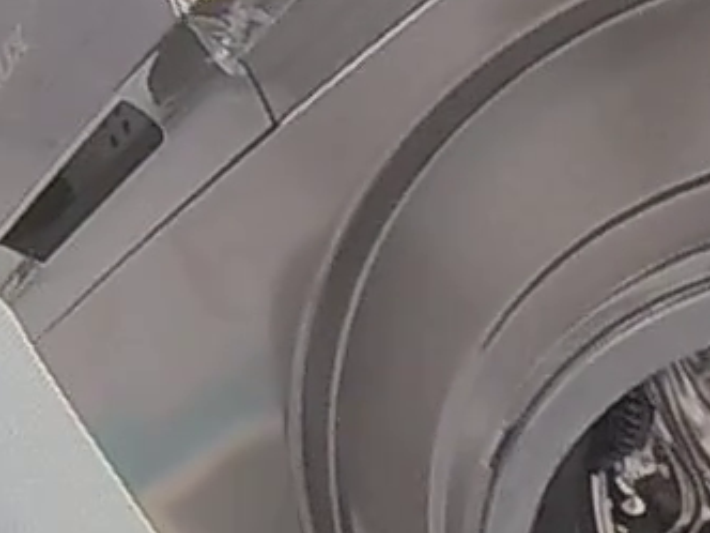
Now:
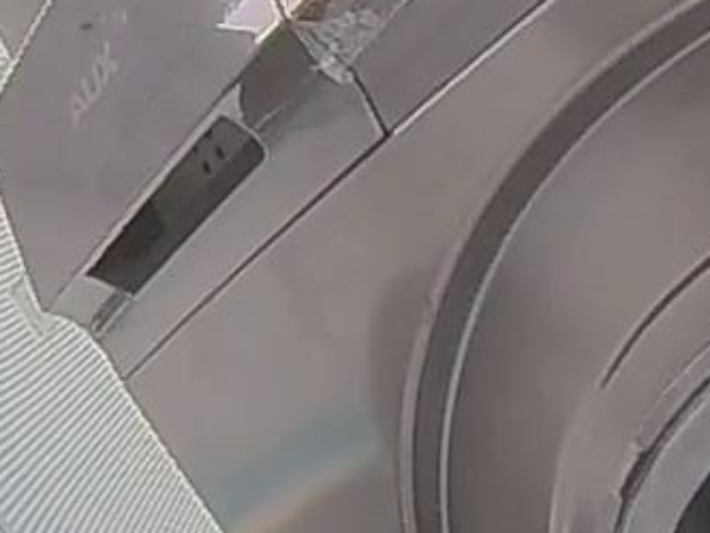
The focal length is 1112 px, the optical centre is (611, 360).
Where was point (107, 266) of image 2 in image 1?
[17, 235]
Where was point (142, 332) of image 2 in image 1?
[49, 299]
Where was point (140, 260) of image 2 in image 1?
[48, 230]
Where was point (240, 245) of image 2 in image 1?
[143, 221]
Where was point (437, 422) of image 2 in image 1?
[325, 393]
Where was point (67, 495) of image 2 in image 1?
out of view
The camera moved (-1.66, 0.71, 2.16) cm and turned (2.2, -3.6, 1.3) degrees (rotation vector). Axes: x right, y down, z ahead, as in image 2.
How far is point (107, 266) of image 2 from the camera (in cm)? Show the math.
In image 1: (17, 235)
Lens distortion: too large to triangulate
Depth by eye ≈ 37.6 cm
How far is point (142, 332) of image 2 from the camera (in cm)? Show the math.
In image 1: (49, 299)
Lens distortion: too large to triangulate
Depth by eye ≈ 39.5 cm
